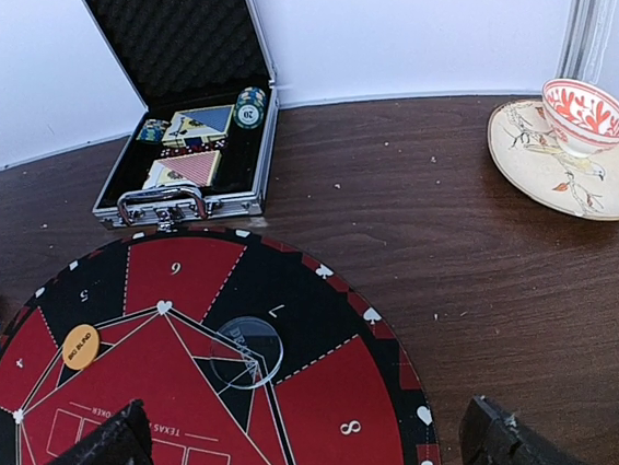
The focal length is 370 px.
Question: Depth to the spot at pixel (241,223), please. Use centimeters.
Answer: 37.9cm.

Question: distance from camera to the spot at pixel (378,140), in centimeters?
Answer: 42.7cm.

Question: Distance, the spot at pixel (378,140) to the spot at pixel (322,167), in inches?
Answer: Estimated: 3.1in.

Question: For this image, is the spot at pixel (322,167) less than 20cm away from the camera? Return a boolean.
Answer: false

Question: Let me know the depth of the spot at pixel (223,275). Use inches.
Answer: Roughly 13.3in from the viewpoint.

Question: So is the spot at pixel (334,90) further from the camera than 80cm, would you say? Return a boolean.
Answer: false

